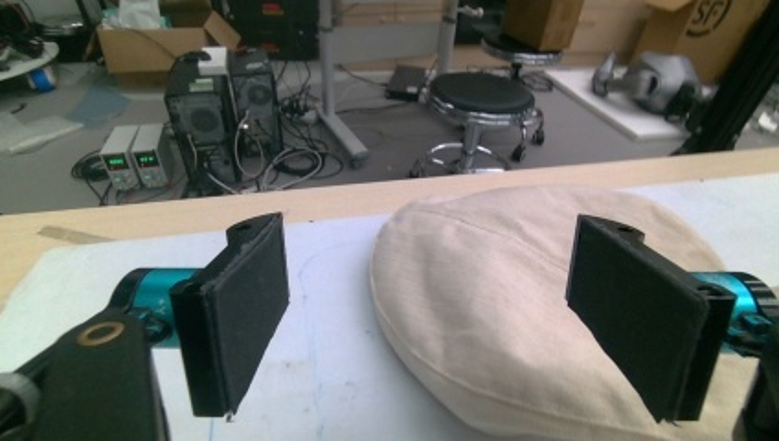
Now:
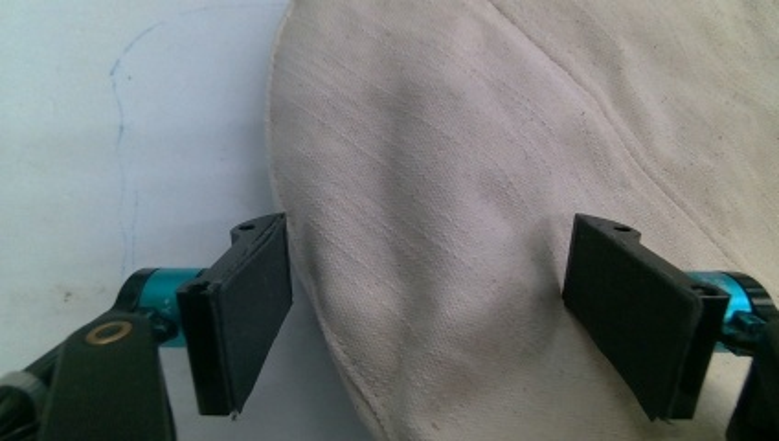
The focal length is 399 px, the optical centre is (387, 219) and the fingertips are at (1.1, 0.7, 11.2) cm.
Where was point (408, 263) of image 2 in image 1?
[449, 340]
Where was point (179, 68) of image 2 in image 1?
[325, 270]
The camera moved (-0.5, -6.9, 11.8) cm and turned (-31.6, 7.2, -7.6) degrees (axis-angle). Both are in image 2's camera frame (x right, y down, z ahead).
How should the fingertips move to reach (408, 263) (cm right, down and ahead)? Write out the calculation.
In image 1: (449, 340)
Lens distortion: small
Without the rotation = (449, 340) rotated by (31.6, -7.2, 7.6) degrees = (395, 118)
Disparity in y = 118 - 263 = -145 px
Pixels from centre = 118 - 219 = -101 px
Depth = (focal length × move down - pixels from centre × move ahead) / disparity = (399 × (-6.9) - (-101) × 11.8) / (-145) = (-2753.1 - (-1191.8)) / (-145) = -1561.3 / (-145) = 10.8 cm
Right of the camera = (x - centre x) × depth / focal length = (408 - 387) × 10.8 / 399 = 0.6 cm
Down from the camera = (y - centre y) × depth / focal length = (263 - 219) × 10.8 / 399 = 1.2 cm
Offset = (right, down, depth) - fingertips = (0.6, 1.2, 10.8) - (1.1, 0.7, 11.2) = (-0.5, 0.5, -0.4) cm
If I closed now, would that point be between the fingertips? yes
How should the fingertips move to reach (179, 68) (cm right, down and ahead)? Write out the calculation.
In image 1: (325, 270)
Lens distortion: small
Without the rotation = (325, 270) rotated by (31.6, -7.2, 7.6) degrees = (272, 23)
Disparity in x = 272 - 179 = 93 px
Pixels from centre = 272 - 387 = -115 px
Depth = (focal length × move right - pixels from centre × move ahead) / disparity = (399 × (-0.5) - (-115) × 11.8) / 93 = (-199.5 - (-1357)) / 93 = 1157.5 / 93 = 12.4 cm
Right of the camera = (x - centre x) × depth / focal length = (179 - 387) × 12.4 / 399 = -6.5 cm
Down from the camera = (y - centre y) × depth / focal length = (68 - 219) × 12.4 / 399 = -4.7 cm
Offset = (right, down, depth) - fingertips = (-6.5, -4.7, 12.4) - (1.1, 0.7, 11.2) = (-7.6, -5.4, 1.2) cm
If I closed now, would that point be between the fingertips? no
